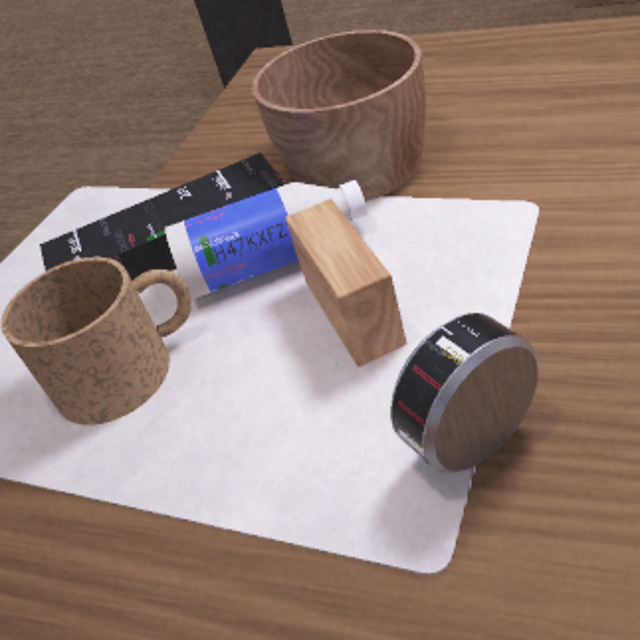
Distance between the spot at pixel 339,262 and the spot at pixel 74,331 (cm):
21.3
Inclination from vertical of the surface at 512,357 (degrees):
1
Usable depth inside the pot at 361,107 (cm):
9.4
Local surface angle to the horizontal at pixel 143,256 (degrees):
89
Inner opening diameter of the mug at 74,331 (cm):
7.8
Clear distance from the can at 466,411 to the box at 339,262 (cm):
7.0
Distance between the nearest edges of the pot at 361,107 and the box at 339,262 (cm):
6.9
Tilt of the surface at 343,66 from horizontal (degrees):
86
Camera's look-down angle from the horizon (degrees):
42
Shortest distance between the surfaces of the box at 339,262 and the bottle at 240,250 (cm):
0.9
